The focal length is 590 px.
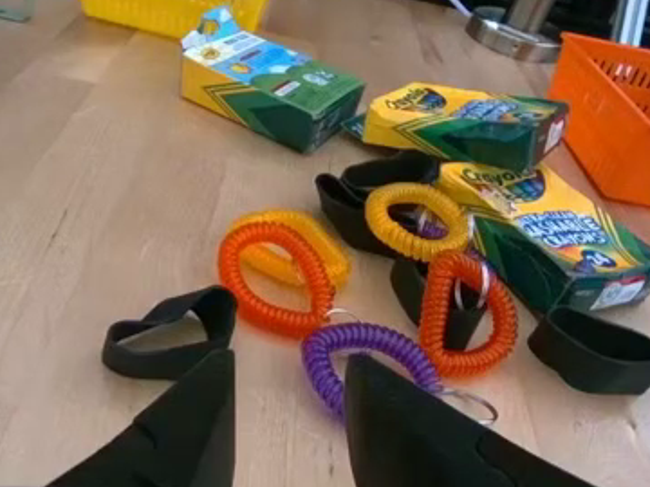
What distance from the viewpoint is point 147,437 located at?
2.62 inches

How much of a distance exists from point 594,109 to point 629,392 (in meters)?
0.272

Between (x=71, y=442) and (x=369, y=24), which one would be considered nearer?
(x=71, y=442)

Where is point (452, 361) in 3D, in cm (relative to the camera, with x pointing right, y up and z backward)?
(5.7, -5.5, -27.8)

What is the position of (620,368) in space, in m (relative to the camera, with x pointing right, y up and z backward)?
(0.137, -0.060, -0.298)

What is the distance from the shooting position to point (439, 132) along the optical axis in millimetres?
413

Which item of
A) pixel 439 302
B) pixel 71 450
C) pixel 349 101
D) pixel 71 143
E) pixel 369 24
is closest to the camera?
pixel 71 450

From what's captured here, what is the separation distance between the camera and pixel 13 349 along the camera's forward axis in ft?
0.752

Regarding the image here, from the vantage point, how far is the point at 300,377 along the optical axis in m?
0.261

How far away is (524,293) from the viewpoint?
349 mm

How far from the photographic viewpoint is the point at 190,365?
0.777 feet

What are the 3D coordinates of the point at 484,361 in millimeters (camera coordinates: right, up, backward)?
(73, -56, -285)

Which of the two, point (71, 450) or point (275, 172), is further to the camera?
point (275, 172)

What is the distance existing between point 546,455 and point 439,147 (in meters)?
0.216

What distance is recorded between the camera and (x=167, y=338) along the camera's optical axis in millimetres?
248

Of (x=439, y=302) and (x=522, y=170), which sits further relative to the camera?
(x=522, y=170)

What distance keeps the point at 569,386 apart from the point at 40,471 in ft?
0.819

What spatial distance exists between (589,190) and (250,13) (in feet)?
1.010

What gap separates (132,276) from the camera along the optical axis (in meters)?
0.282

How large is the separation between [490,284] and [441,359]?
0.049m

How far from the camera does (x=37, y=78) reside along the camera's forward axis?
0.406 m

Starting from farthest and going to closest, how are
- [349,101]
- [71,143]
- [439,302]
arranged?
[349,101] → [71,143] → [439,302]

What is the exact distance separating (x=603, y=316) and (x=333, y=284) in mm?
171
